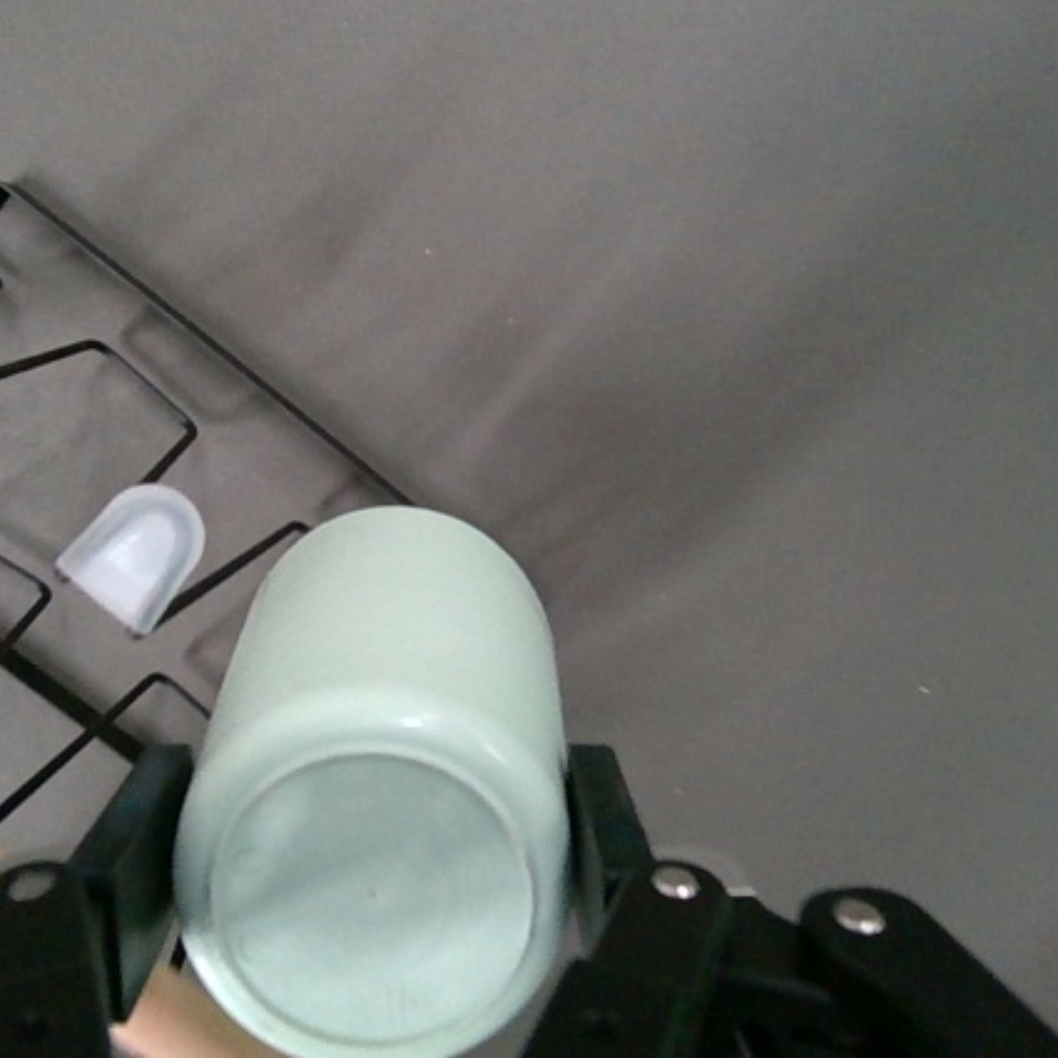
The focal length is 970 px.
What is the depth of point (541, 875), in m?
0.128
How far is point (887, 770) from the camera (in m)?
0.352
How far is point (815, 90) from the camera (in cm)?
30.8
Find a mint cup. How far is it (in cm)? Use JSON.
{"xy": [374, 835], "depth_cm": 12.7}
